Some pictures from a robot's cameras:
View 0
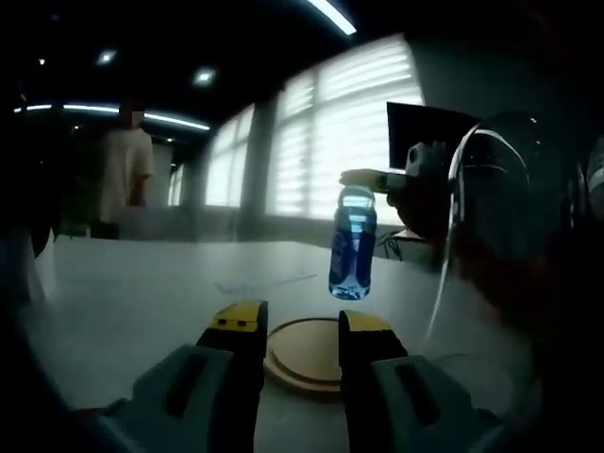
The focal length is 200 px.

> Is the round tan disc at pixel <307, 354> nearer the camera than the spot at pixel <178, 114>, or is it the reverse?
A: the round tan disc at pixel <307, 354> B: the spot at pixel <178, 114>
A
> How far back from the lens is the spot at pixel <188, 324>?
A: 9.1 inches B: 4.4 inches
A
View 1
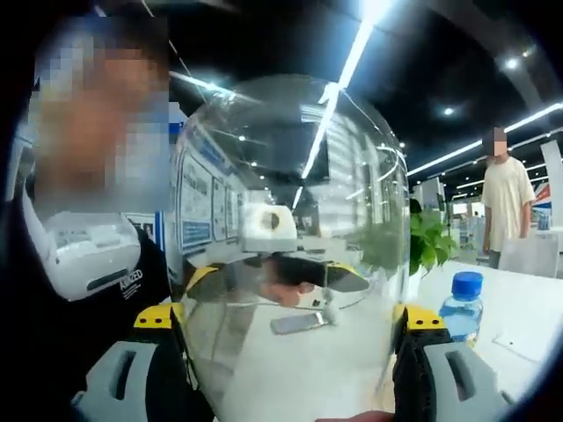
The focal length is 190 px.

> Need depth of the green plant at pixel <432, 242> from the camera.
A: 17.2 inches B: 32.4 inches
A
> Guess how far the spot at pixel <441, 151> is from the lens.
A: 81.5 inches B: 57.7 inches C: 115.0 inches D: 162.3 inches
C
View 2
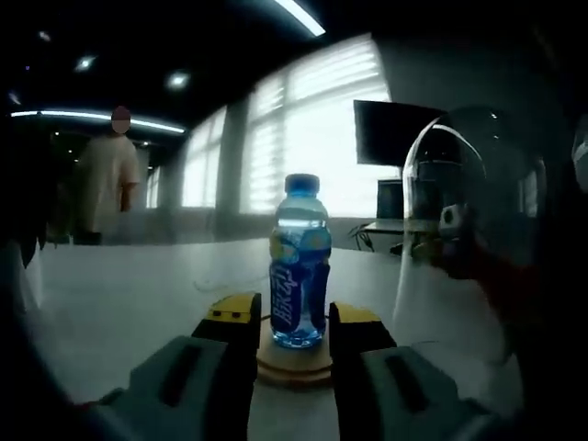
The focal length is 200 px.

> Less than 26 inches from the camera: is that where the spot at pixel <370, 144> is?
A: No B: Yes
A
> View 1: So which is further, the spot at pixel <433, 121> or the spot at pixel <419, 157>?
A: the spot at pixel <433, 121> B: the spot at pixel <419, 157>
B
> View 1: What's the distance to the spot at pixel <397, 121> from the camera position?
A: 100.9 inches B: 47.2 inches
A
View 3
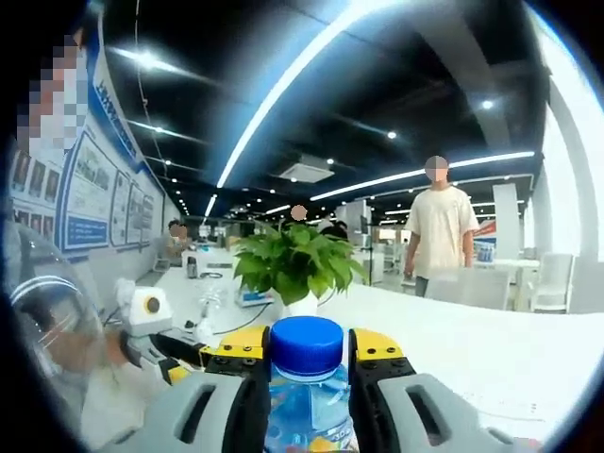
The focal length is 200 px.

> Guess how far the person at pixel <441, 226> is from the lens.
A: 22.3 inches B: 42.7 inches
B
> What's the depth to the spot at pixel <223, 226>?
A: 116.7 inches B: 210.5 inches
B
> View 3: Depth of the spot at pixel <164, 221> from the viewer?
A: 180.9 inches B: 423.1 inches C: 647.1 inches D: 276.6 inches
A
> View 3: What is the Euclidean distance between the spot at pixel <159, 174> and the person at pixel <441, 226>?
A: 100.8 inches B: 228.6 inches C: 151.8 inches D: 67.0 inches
B
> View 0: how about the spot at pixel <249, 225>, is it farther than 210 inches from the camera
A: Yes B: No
B
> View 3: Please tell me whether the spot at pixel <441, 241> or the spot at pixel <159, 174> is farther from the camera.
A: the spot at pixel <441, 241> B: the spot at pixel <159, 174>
B
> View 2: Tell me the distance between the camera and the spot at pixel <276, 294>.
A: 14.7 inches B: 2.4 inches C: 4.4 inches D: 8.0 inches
D
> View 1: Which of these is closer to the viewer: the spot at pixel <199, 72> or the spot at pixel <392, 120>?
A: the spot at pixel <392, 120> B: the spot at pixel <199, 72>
B
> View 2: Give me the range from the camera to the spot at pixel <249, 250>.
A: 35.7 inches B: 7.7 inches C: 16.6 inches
A
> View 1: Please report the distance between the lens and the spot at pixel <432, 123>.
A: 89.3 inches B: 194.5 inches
A
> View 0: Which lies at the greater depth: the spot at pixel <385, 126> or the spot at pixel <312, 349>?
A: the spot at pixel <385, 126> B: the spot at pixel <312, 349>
A
